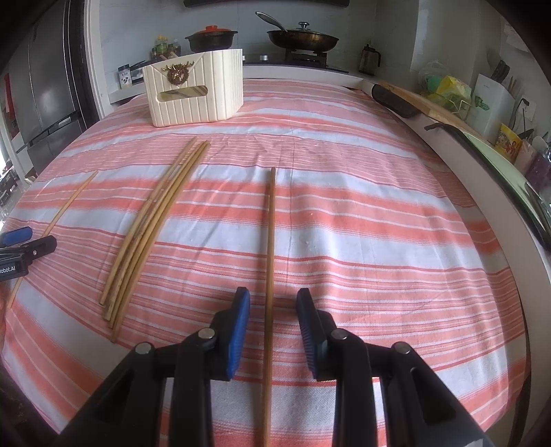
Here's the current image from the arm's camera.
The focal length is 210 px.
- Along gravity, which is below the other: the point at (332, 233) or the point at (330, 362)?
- the point at (332, 233)
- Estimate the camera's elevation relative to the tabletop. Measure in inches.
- 4.8 inches
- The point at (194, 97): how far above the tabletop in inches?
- 1.8 inches
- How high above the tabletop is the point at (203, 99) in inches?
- 1.6 inches
